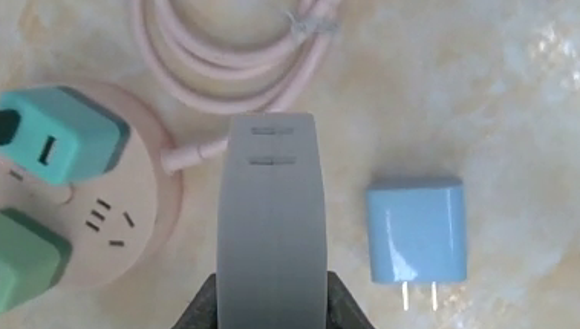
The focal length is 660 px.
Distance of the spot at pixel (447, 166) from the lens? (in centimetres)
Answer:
Its depth is about 30.1 cm.
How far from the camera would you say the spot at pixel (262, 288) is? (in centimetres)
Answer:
The spot at pixel (262, 288) sits about 10.8 cm away.
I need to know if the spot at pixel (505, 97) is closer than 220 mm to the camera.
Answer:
Nope.
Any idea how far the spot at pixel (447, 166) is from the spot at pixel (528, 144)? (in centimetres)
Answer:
Looks like 3.6 cm.
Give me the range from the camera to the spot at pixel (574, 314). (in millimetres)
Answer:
I'd say 296 mm.
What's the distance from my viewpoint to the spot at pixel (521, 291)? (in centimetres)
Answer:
Looks like 30.0 cm.
